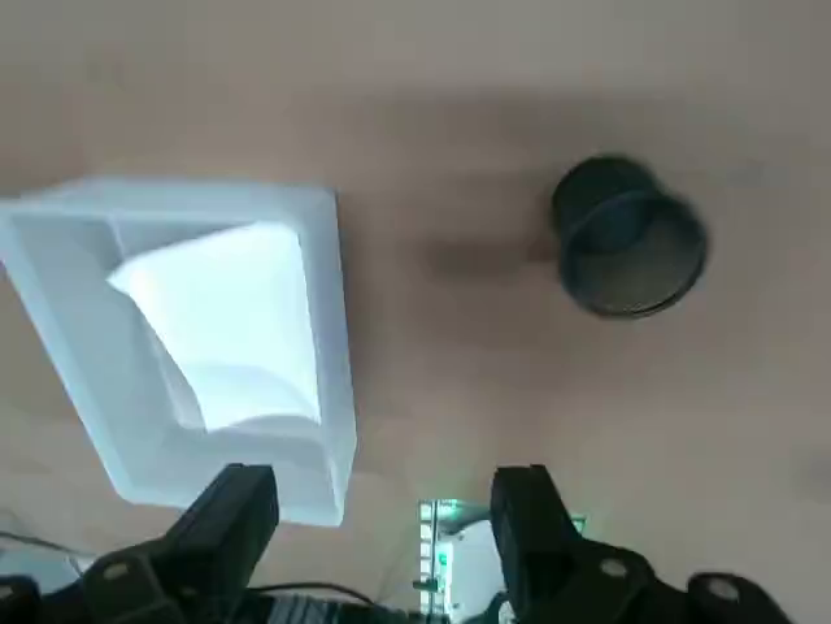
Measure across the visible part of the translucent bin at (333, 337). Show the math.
True span ≈ 25.5 cm
Opposite edges: (47, 353), (348, 353)
Apparent span = 348 - 47 = 301 px
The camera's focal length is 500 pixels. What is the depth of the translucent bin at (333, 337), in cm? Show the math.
Depth = focal length × true span / apparent span = 500 × 25.5 / 301 = 42.4 cm
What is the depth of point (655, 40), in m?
0.334
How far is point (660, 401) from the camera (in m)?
0.491
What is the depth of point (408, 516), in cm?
63.7
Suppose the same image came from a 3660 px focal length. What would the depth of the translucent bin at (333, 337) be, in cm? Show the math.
Depth = focal length × true span / apparent span = 3660 × 25.5 / 301 = 310.1 cm
